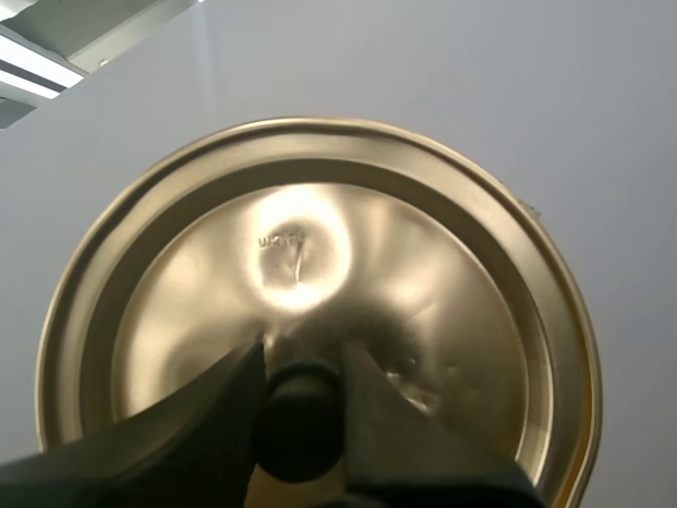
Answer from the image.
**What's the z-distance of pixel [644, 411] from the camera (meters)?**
The camera sees pixel [644, 411] at a depth of 0.373 m.

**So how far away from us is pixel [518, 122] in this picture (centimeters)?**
In camera coordinates, pixel [518, 122] has a depth of 36.5 cm.

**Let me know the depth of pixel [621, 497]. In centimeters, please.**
The distance between the lens and pixel [621, 497] is 38.7 cm.

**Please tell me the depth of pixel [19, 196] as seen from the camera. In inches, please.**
Along the camera's viewing axis, pixel [19, 196] is 15.0 in out.

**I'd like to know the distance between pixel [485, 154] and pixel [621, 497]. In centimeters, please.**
The vector from pixel [485, 154] to pixel [621, 497] has a length of 34.0 cm.

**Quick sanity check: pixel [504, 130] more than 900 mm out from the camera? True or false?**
False

